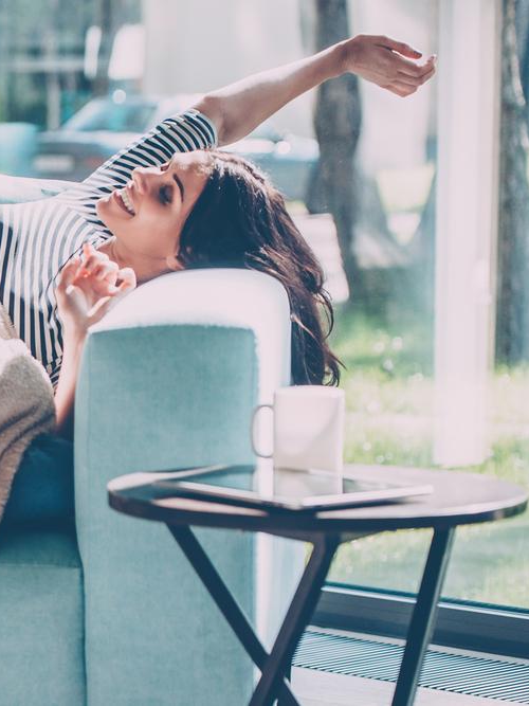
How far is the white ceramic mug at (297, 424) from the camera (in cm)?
287.0
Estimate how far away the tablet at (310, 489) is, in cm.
279.6
